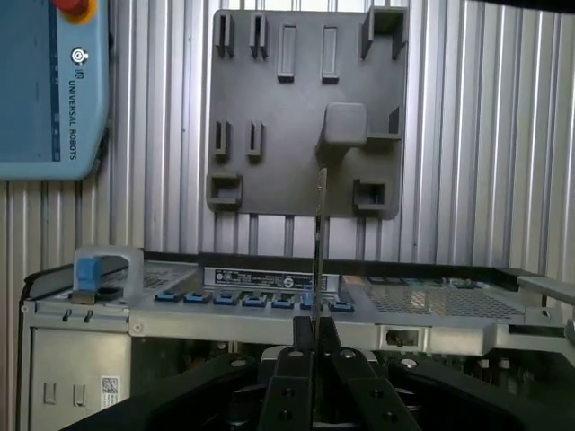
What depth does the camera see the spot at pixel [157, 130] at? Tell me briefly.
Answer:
The distance from the camera to the spot at pixel [157, 130] is 0.389 m.
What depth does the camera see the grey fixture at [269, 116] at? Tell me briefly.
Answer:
The distance from the camera to the grey fixture at [269, 116] is 0.379 m.
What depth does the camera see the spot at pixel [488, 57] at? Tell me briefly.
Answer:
The distance from the camera to the spot at pixel [488, 57] is 0.378 m.
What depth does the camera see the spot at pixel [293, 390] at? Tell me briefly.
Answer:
The distance from the camera to the spot at pixel [293, 390] is 0.085 m.
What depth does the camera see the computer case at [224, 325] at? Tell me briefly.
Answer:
The distance from the camera to the computer case at [224, 325] is 0.221 m.
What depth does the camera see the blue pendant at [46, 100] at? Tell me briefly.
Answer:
The distance from the camera to the blue pendant at [46, 100] is 0.358 m.
